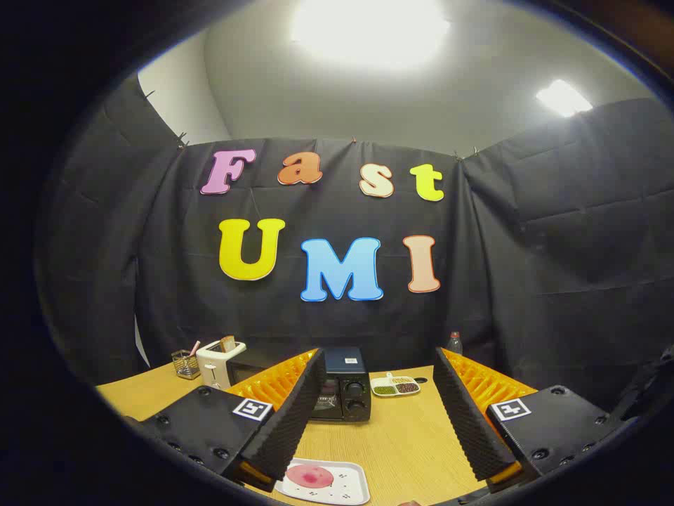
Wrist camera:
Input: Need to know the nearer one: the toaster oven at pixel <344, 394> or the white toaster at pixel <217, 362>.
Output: the toaster oven
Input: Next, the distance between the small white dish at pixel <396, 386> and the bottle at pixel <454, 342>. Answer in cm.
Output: approximately 25.3 cm
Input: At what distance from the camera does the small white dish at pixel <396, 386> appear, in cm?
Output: approximately 59.5 cm
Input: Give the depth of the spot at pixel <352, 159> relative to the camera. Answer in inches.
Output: approximately 46.5 in
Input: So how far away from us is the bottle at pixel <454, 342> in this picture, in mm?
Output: approximately 623 mm
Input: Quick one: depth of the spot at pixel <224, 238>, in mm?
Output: approximately 1002 mm
